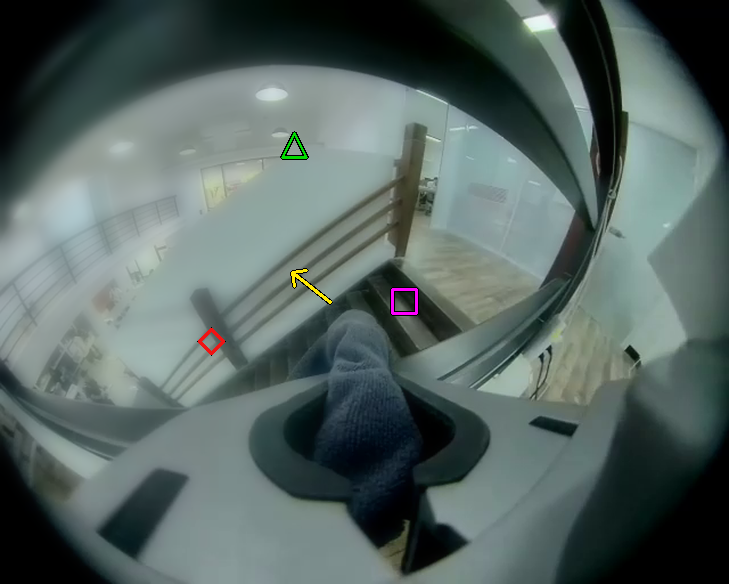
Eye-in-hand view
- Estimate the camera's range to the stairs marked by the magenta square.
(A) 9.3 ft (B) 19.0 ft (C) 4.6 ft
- C
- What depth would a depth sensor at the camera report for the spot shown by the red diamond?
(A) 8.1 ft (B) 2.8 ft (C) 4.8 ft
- C
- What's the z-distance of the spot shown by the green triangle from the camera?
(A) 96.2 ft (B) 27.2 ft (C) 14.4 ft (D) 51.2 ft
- C
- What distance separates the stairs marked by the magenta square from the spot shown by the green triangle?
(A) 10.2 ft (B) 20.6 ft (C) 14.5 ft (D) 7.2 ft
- B
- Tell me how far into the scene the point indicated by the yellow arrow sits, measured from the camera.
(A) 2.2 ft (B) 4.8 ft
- B
